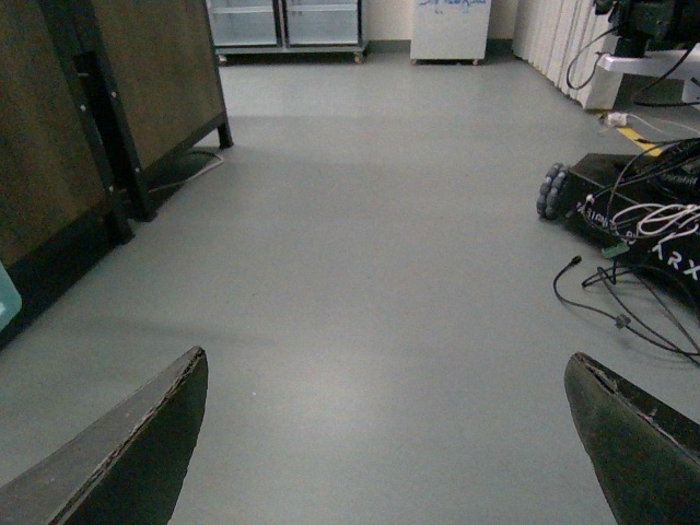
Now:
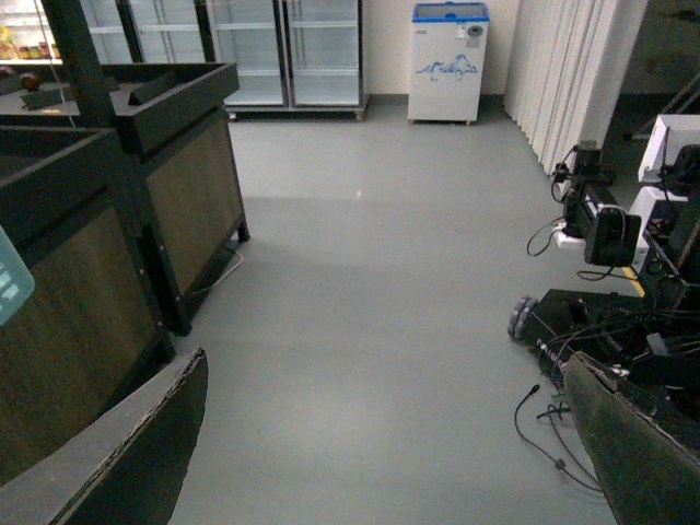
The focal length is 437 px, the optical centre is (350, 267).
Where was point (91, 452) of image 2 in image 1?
on the gripper
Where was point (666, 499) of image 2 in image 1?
on the gripper
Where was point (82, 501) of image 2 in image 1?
on the gripper
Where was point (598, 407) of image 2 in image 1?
on the gripper
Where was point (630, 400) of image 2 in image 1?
on the gripper
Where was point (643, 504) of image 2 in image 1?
on the gripper
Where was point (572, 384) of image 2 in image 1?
on the gripper
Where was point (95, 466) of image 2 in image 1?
on the gripper
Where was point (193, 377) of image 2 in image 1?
on the gripper
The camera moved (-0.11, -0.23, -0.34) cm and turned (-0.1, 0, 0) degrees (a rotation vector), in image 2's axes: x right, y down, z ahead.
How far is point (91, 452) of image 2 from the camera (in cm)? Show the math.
Match in image 1: it moves with the camera, so can't triangulate
Estimated depth ~ 6.7 cm
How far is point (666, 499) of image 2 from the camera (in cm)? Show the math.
Match in image 1: it moves with the camera, so can't triangulate
Estimated depth ~ 7.3 cm
